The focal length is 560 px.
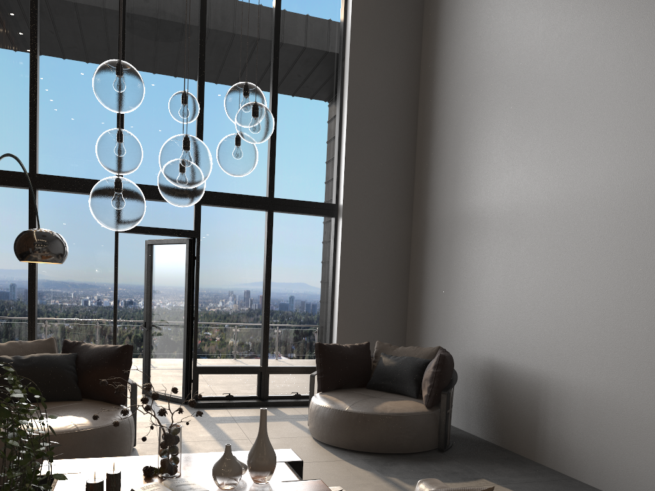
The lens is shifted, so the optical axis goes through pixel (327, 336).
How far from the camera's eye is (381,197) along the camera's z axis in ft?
23.0

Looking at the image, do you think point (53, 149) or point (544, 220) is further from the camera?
point (53, 149)

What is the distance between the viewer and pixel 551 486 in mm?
4214

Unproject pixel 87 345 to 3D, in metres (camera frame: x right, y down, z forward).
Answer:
(-2.05, 0.08, 4.80)

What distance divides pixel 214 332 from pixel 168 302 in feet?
2.32

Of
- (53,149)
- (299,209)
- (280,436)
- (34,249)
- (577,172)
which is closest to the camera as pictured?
(34,249)

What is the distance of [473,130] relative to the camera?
5.90 meters

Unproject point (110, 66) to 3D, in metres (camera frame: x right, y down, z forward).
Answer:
(-1.01, -1.26, 2.61)

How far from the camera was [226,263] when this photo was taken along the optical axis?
6721 millimetres

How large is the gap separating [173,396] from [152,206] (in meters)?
2.26

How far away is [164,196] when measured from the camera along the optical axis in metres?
2.82

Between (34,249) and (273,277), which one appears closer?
(34,249)

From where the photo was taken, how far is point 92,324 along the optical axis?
630 cm

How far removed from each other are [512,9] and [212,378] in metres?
5.00

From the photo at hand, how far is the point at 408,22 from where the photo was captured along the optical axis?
693cm

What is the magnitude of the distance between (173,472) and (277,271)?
4263 mm

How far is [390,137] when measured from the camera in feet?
22.9

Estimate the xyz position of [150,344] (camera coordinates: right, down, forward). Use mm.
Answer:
(-2240, 97, 7092)

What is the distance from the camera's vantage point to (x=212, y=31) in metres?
6.46

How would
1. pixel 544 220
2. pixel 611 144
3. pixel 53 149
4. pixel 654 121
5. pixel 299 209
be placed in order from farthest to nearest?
pixel 299 209 > pixel 53 149 > pixel 544 220 > pixel 611 144 > pixel 654 121

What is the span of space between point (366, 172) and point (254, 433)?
3.53 m

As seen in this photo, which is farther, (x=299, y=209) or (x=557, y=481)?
(x=299, y=209)

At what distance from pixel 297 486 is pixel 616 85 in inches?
145
